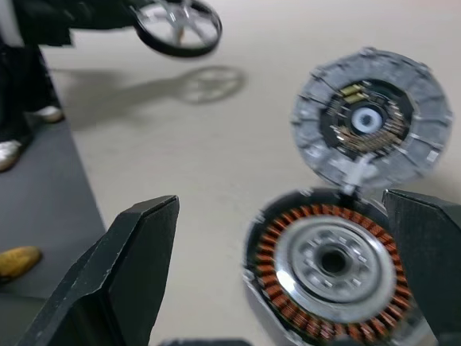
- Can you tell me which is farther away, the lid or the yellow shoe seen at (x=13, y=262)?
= yellow shoe
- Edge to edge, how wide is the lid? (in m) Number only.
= 0.090
